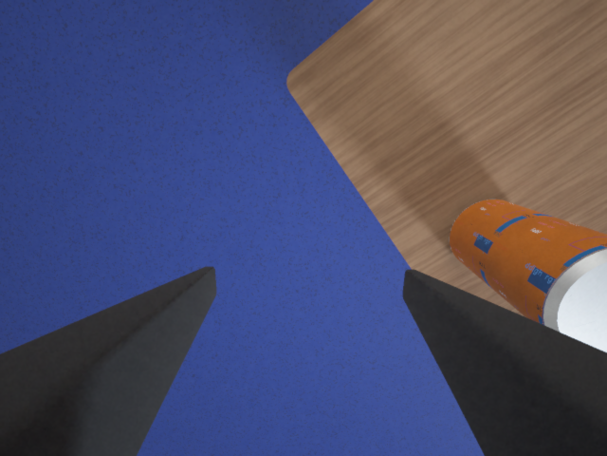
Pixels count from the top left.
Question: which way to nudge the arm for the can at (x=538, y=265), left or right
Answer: right

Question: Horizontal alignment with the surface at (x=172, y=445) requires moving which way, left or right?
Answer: left

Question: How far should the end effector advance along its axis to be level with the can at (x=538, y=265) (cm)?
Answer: 2.5 cm

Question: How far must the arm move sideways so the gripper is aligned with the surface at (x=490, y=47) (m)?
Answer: 0.140 m to the right

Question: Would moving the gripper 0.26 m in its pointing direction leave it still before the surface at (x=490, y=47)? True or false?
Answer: false

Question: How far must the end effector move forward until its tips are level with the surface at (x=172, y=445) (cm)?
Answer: 15.0 cm

